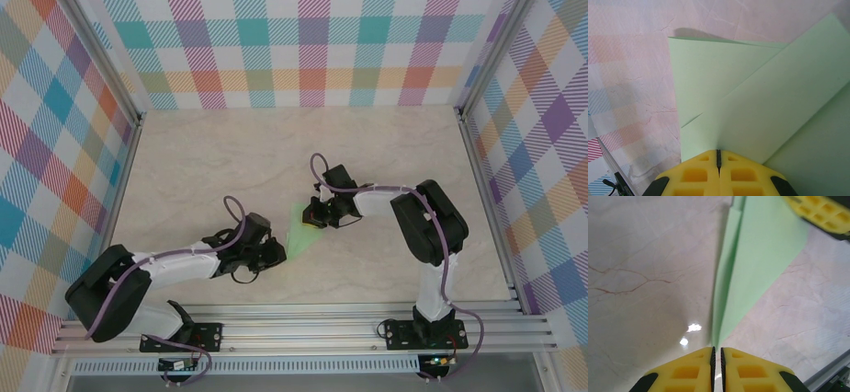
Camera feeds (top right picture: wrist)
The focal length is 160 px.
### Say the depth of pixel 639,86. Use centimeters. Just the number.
15.0

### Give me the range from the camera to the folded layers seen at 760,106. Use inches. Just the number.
2.6

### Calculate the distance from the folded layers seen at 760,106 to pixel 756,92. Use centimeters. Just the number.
0.6

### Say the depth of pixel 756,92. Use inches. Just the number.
2.6

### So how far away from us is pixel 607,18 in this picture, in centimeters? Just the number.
15.4

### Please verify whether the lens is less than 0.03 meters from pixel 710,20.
no

